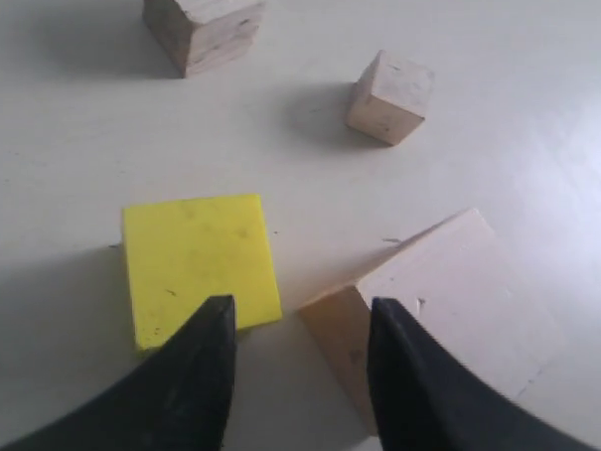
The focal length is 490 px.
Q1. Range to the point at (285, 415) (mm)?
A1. Approx. 260 millimetres.

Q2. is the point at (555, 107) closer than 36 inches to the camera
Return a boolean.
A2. True

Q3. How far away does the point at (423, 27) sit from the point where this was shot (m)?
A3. Approx. 0.379 metres.

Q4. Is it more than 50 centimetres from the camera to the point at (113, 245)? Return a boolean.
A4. False

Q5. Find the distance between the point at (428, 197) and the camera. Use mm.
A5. Approx. 330 millimetres.

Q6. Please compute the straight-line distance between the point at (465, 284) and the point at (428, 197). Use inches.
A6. Approx. 4.6 inches.

